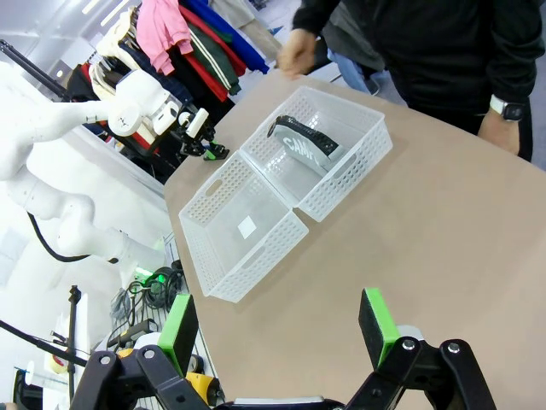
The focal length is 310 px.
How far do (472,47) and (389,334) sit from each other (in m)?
0.527

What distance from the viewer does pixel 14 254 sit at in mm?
1553

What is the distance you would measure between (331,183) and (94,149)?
1.927 metres

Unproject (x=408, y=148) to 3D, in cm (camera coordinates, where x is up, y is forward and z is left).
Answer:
(10.8, 49.5, -23.3)

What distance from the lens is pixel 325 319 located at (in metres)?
0.430

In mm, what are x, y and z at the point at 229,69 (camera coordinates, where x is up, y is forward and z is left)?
(906, 1839, 285)

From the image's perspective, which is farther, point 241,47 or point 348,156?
point 241,47

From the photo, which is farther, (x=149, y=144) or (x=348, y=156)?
(x=149, y=144)

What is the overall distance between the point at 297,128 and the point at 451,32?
33.6 centimetres

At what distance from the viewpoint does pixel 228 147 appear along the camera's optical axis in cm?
91.8

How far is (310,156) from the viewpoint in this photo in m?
0.575

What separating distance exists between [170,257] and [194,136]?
0.498 meters

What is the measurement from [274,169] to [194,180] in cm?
34.0

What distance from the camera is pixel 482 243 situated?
337mm

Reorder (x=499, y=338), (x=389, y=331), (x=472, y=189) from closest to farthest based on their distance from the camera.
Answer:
(x=389, y=331), (x=499, y=338), (x=472, y=189)

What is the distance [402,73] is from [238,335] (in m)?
0.602

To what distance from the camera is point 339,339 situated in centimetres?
39.8

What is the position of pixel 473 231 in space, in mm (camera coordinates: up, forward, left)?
(-27, 354, -266)

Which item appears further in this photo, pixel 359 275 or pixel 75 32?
pixel 75 32

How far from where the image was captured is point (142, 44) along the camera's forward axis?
59.99 inches

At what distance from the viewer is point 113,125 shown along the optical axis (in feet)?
2.403

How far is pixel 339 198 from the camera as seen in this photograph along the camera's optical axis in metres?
0.524

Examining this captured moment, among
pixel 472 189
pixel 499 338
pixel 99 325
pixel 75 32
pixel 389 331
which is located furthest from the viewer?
pixel 75 32
